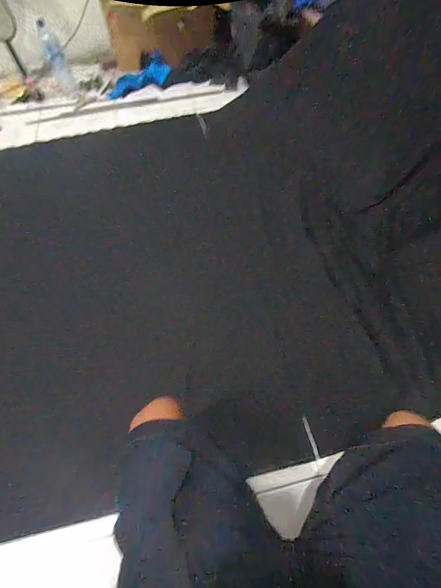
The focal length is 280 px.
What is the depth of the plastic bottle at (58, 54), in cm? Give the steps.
Edges: (37, 18), (73, 98)
Actual span ≈ 43.4 cm
Span in the image = sqrt((73 - 37)^2 + (98 - 18)^2) = 88 px
Distance from the camera = focal length * actual span / span in the image = 280 * 43.4 / 88 = 138.1 cm
